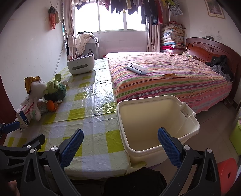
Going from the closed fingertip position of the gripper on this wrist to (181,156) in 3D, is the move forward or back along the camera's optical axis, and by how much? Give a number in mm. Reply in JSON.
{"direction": "back", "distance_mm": 73}

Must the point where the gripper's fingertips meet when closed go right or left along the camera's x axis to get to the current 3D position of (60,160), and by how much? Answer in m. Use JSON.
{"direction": "left", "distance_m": 0.053}

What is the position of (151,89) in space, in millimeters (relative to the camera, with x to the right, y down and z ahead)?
(153, -64, 435)

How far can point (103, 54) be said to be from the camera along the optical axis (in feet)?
8.210

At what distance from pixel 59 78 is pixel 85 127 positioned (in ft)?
0.786

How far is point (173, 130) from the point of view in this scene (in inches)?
11.55

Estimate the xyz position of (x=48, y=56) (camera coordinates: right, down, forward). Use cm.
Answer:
(-95.4, -60.7, 82.6)

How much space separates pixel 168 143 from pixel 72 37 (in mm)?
2014

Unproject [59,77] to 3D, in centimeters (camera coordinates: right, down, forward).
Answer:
(-23.3, -9.5, 28.6)

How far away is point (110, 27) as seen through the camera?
2.097 meters

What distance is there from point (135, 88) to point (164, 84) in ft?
0.545

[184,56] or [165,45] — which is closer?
[184,56]

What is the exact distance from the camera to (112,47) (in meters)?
2.428

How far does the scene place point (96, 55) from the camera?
2032 millimetres

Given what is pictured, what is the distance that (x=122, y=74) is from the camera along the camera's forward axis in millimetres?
502

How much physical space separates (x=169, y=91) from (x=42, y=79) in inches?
48.01

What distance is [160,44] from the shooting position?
223.3 centimetres

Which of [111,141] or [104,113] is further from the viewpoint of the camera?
[104,113]

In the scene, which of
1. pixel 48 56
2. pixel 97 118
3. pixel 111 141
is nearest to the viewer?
pixel 111 141

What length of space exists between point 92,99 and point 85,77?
27.7 centimetres

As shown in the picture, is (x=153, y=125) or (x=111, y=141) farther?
(x=153, y=125)

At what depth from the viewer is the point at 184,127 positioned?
24.1 cm

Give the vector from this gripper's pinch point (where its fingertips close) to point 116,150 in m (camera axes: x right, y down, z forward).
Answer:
(-0.009, 0.059, 0.037)

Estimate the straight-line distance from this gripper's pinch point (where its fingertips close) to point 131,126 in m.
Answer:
0.194

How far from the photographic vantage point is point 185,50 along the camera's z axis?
1733 millimetres

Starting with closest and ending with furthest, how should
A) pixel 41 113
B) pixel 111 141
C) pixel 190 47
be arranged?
1. pixel 111 141
2. pixel 41 113
3. pixel 190 47

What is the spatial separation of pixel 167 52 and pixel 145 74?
2373 mm
